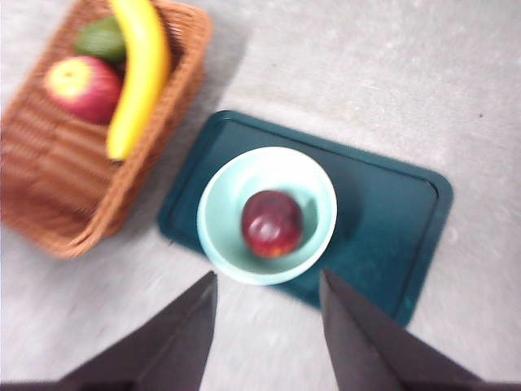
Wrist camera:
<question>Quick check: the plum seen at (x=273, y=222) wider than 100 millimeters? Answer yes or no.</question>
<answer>No.</answer>
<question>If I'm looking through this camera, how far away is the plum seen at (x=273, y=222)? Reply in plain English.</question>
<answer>In camera coordinates, the plum seen at (x=273, y=222) has a depth of 12.0 inches.</answer>
